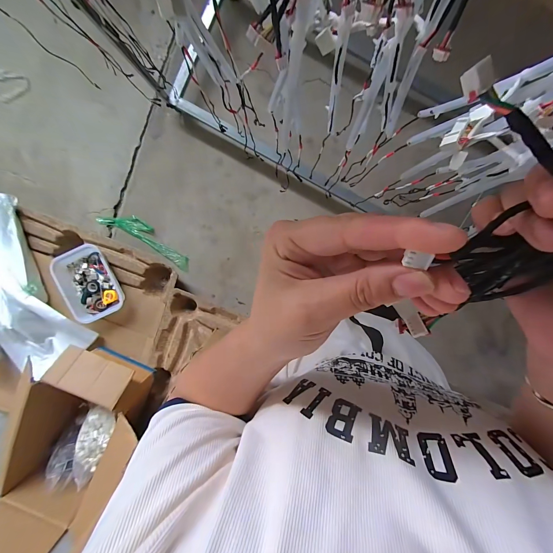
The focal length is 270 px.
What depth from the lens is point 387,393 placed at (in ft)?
0.826

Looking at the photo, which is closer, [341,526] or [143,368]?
[341,526]

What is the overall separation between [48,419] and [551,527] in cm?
157.9

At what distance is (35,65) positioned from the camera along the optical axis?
1186mm

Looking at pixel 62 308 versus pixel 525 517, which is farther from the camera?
pixel 62 308

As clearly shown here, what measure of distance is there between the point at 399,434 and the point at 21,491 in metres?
1.643

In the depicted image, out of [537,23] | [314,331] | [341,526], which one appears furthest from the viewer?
[537,23]

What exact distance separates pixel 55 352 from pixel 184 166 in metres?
1.096

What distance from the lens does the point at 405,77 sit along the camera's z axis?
0.349 m

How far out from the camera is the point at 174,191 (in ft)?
4.477

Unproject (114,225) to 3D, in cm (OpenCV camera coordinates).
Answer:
(-83.7, -26.3, 137.6)

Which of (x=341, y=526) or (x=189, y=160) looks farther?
(x=189, y=160)

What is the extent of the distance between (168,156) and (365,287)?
1457 millimetres

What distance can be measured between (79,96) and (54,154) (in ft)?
1.000

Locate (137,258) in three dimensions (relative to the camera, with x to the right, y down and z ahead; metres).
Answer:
(-0.676, -0.089, 1.295)

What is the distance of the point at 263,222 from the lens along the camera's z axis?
133.7cm

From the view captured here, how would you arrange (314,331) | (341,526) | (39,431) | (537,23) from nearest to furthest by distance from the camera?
(314,331) → (341,526) → (39,431) → (537,23)

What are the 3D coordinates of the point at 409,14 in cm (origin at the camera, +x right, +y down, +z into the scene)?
(10.9, -21.4, 21.7)

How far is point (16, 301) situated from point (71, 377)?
0.445 metres

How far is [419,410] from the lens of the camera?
0.782ft

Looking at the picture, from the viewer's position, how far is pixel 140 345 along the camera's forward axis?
1.360 m

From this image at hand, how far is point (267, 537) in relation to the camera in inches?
6.22

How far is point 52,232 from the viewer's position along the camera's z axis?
4.160 ft
